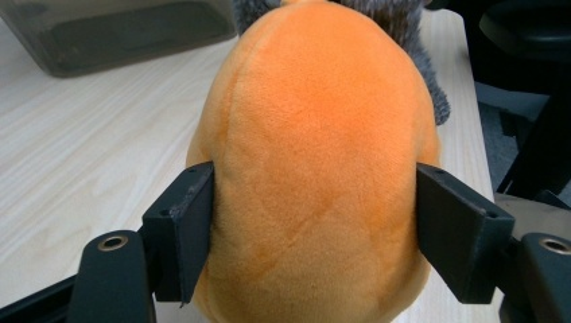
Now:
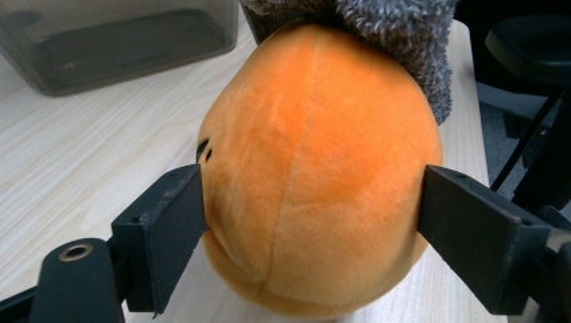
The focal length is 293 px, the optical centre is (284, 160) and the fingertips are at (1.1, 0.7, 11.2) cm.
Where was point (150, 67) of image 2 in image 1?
[155, 52]
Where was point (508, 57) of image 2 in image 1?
[500, 36]
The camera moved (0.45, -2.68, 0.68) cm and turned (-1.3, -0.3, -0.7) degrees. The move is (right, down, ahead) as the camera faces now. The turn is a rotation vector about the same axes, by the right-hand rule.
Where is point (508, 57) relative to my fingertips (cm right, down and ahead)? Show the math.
In image 1: (500, 36)
Lens distortion: small
Corrected for the turn = (500, 36) rotated by (1.3, 0.3, 0.7) degrees = (506, 30)
Parallax in y = 30 - 57 = -27 px
Pixels from centre = 30 - 160 = -130 px
Depth = (focal length * move down - pixels from centre * move ahead) / parallax = (293 * (-2.68) - (-130) * 0.68) / (-27) = (-785.24 - (-88.4)) / (-27) = -696.84 / (-27) = 25.8 cm
Right of the camera ≈ 20.0 cm
Down from the camera ≈ -9.3 cm
Offset = (right, down, depth) - fingertips = (20.0, -9.3, 25.8) - (1.1, 0.7, 11.2) = (18.9, -10.0, 14.6) cm
Is that point where the fingertips would close? no
